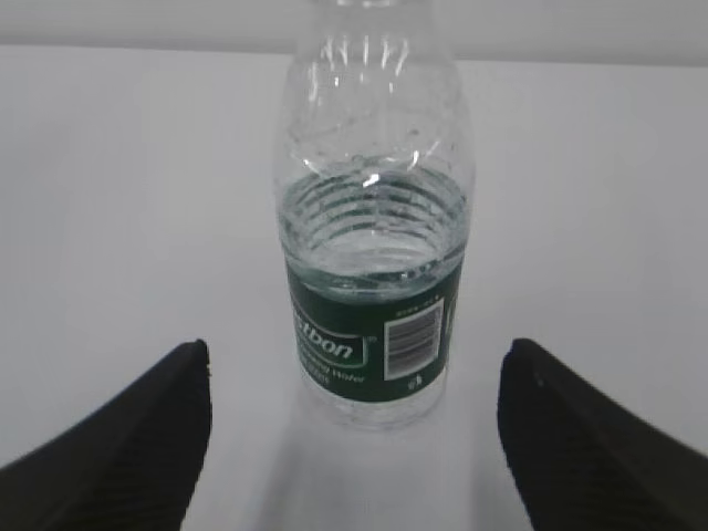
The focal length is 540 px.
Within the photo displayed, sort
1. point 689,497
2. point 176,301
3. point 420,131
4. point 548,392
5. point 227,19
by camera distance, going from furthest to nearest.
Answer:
point 227,19
point 420,131
point 176,301
point 548,392
point 689,497

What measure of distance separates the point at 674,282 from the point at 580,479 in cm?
21.0

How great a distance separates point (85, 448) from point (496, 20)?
1.516 feet

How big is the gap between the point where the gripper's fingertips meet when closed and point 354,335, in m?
0.043

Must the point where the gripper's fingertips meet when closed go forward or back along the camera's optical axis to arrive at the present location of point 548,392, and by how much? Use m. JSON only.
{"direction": "back", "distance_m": 0.026}

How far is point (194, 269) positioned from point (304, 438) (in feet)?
0.377

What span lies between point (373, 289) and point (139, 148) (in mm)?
280

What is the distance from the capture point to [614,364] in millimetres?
226

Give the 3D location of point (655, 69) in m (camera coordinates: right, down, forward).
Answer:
(0.236, -0.139, 0.433)

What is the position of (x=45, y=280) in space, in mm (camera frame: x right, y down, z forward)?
(-157, 18, 277)

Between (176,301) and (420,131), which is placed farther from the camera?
(420,131)

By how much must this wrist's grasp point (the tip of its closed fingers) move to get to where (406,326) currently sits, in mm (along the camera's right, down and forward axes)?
(16, -1, 43)

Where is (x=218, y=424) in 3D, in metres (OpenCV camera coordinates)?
(-0.054, 0.070, 0.213)

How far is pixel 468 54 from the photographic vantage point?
0.478m

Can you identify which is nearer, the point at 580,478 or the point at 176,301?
the point at 580,478

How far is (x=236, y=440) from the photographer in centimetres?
20.7

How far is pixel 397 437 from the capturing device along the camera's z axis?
20.5 cm

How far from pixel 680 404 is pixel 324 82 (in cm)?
33.6

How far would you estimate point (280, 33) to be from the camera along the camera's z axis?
0.494 m

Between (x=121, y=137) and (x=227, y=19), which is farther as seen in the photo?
(x=227, y=19)

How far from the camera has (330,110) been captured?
1.334 feet

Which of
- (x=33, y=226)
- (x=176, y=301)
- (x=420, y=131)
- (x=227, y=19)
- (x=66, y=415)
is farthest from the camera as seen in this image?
(x=227, y=19)

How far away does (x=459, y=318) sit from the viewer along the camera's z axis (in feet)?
0.818

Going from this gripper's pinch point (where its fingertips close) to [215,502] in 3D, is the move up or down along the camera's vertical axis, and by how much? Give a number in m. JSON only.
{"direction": "down", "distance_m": 0.064}

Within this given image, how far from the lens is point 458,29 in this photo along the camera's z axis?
1.524 ft

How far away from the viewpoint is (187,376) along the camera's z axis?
102mm
